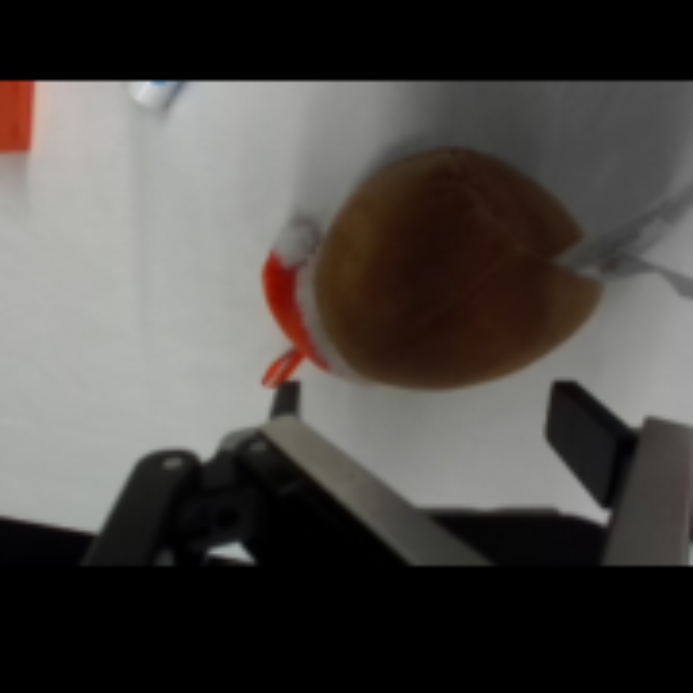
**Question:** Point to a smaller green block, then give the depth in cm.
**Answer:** I can't tell, because I don't see any smaller green block.

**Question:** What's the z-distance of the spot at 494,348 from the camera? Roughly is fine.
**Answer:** Maybe 16 centimeters.

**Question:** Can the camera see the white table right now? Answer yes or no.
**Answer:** yes

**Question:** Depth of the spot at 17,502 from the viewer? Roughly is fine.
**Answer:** I'd say 33 centimeters.

